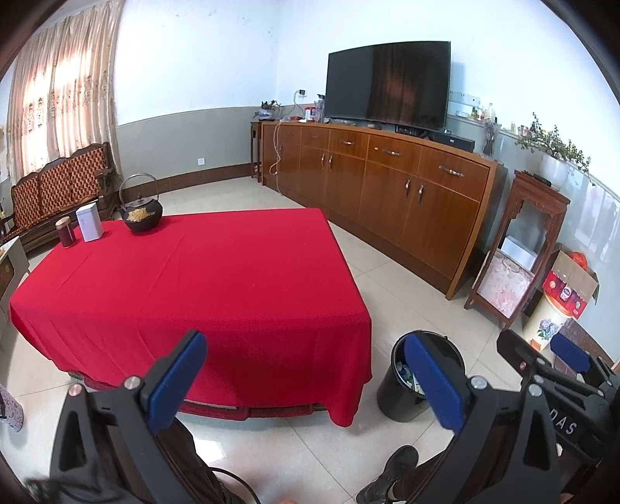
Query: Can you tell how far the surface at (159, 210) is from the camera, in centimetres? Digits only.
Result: 67.9
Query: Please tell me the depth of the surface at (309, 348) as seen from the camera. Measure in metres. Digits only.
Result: 0.429
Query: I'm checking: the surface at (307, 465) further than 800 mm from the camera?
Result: No.
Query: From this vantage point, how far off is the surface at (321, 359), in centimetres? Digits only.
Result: 45.4
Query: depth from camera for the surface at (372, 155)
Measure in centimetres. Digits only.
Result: 129.7
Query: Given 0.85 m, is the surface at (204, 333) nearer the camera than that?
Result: Yes.
